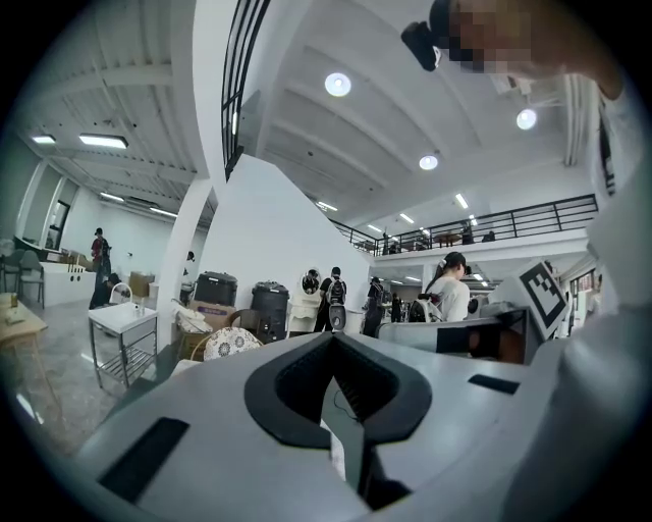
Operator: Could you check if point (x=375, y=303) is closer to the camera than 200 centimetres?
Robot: no
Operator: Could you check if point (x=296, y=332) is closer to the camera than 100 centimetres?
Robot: no
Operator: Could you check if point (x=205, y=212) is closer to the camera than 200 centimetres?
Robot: no
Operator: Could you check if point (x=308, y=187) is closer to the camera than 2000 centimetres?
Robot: yes
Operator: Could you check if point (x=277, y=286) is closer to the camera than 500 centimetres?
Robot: yes
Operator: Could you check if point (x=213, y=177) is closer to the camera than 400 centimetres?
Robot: yes
